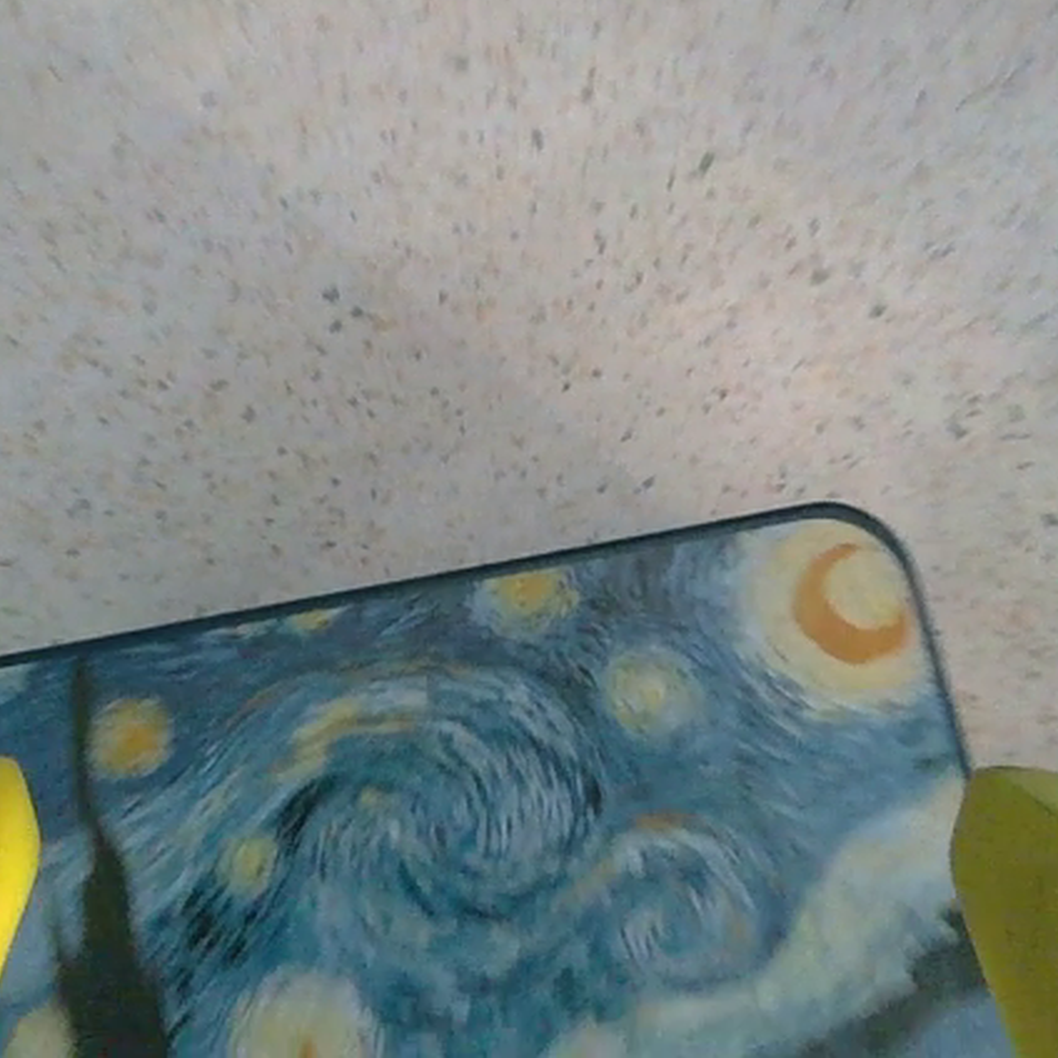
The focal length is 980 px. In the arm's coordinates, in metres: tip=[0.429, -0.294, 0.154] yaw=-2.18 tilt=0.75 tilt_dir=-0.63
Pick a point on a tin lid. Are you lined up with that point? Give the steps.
Tin lid: at (502, 784)
Where the gripper would land if it went straight down: (482, 783)
Offset right in the image: about 0.003 m
Offset up in the image: about -0.001 m
Image right, in the arm's axes = (cos(yaw), sin(yaw)) = (cos(-2.18), sin(-2.18)) = (-0.572, -0.820)
Image up, in the arm's axes = (-sin(yaw), cos(yaw)) = (0.820, -0.572)
Move = offset right * image right + offset up * image up = 0.003 * (-0.572, -0.820) + (-0.001) * (0.820, -0.572) = (-0.003, -0.002) m
New position = tip + move = (0.429, -0.294) + (-0.003, -0.002) = (0.426, -0.296) m
Distance to move = sqrt((-0.003)^2 + (-0.002)^2) = 0.004 m
Lined up (within 0.02 m)? 0.004 < 0.02, so yes
